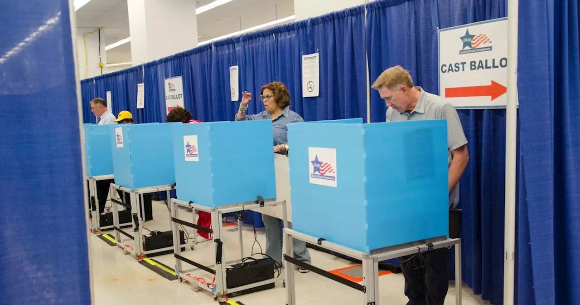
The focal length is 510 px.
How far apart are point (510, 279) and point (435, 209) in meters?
0.40

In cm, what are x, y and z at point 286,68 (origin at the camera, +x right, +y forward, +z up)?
(-3, 480, 78)

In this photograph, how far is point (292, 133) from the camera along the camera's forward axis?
234 centimetres

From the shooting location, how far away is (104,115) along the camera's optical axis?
653 centimetres

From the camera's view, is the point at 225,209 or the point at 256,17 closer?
the point at 225,209

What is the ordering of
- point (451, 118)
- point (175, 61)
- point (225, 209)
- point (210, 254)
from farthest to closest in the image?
point (175, 61) → point (210, 254) → point (225, 209) → point (451, 118)

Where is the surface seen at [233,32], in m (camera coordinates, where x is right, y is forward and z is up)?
(-1.46, 13.36, 3.11)

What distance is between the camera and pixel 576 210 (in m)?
2.12

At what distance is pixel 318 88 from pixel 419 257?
2.32 m

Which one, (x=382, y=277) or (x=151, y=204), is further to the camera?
(x=151, y=204)

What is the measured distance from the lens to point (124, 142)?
446 centimetres

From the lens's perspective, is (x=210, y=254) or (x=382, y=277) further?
(x=210, y=254)

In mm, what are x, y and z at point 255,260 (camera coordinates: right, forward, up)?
(-253, 3756, -788)

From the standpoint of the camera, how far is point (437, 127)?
2.15 meters

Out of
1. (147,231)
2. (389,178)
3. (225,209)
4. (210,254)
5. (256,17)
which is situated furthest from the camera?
(256,17)

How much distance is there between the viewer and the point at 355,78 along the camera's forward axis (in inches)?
161

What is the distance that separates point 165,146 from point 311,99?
135cm

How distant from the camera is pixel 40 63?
103 centimetres

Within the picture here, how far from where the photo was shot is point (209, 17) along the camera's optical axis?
11227mm

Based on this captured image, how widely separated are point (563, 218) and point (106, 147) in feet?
15.3

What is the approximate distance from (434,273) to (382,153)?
36.0 inches

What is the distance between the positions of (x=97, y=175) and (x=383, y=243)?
4.34 m

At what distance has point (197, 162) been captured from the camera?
11.1ft
